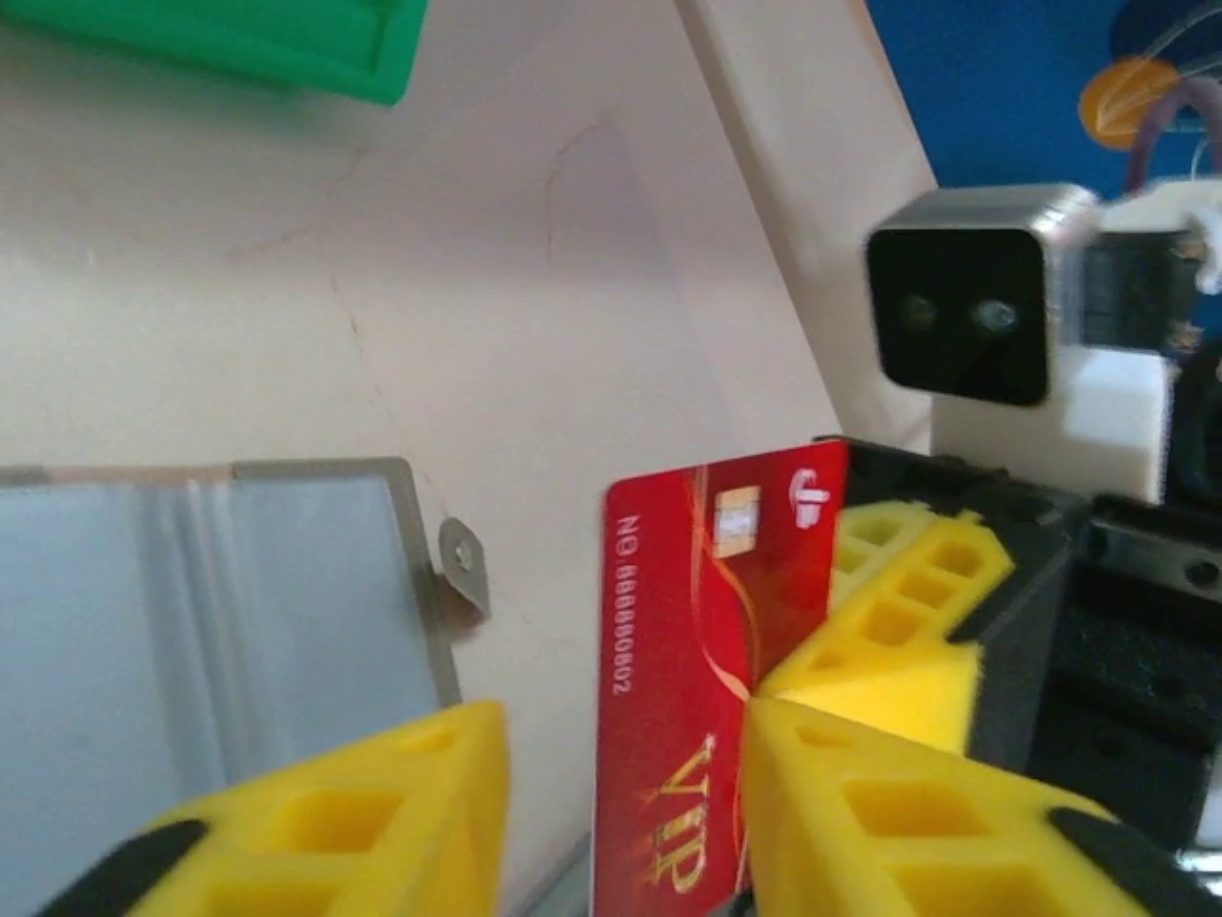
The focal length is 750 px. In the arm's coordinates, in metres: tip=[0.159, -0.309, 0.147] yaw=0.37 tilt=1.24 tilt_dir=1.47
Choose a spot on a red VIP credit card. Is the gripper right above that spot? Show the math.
Red VIP credit card: at (697, 669)
Where the gripper would land: (150, 816)
Gap right in the image: about 0.023 m
Gap up in the image: about 0.015 m
Image right, in the arm's axes = (cos(yaw), sin(yaw)) = (cos(0.37), sin(0.37)) = (0.932, 0.362)
Image up, in the arm's axes = (-sin(yaw), cos(yaw)) = (-0.362, 0.932)
Move = gap right * image right + gap up * image up = 0.023 * (0.932, 0.362) + 0.015 * (-0.362, 0.932) = (0.016, 0.022) m
New position = tip + move = (0.159, -0.309) + (0.016, 0.022) = (0.175, -0.287) m
Length of the move = sqrt(0.016^2 + 0.022^2) = 0.027 m
Lined up (within 0.02 m)? 0.027 >= 0.02, so no
